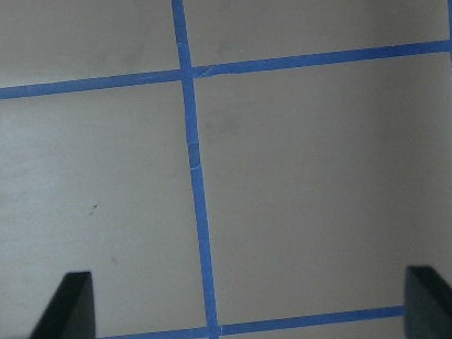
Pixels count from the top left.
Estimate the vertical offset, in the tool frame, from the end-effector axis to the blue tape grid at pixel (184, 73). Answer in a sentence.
You need 0.045 meters up.
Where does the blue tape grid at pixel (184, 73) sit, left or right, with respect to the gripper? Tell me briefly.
Left, that's it.
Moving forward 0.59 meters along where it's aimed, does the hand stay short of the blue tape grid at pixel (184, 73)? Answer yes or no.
no
